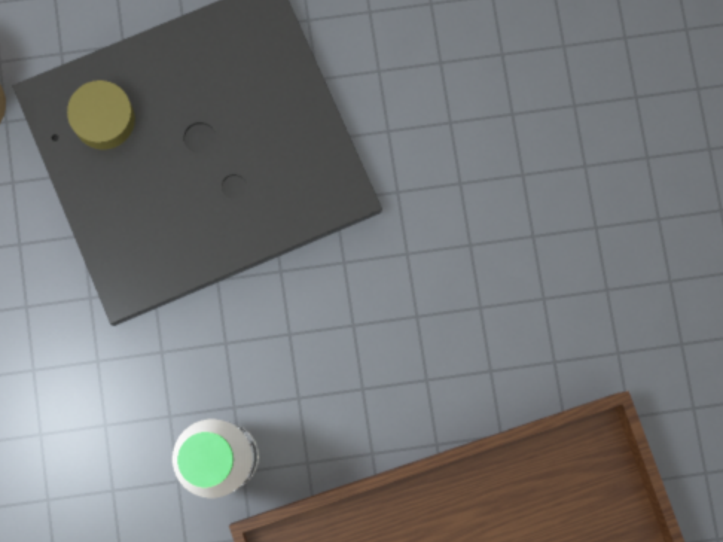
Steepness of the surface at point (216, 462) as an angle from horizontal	0°
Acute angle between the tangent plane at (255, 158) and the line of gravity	90°
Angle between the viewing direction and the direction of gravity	11°
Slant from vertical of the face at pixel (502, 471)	90°
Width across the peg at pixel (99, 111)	4cm
